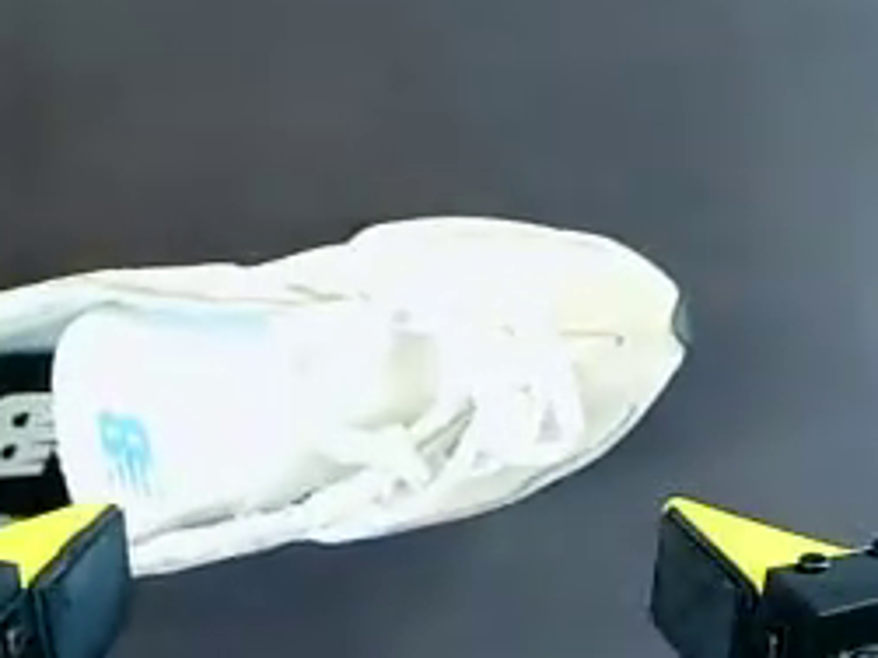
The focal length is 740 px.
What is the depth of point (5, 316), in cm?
19.5
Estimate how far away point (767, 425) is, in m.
0.30
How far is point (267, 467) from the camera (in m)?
0.19
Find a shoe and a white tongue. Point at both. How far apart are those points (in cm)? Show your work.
Shoe: at (397, 379), depth ≈ 20.1 cm
White tongue: at (194, 414), depth ≈ 18.3 cm
Offset in the image plane ≈ 5.3 cm
Depth offset = 20.1 − 18.3 = 1.8 cm
Total distance = √(offset in the image plane² + depth offset²) = √(5.3² + 1.8²) = 5.6 cm
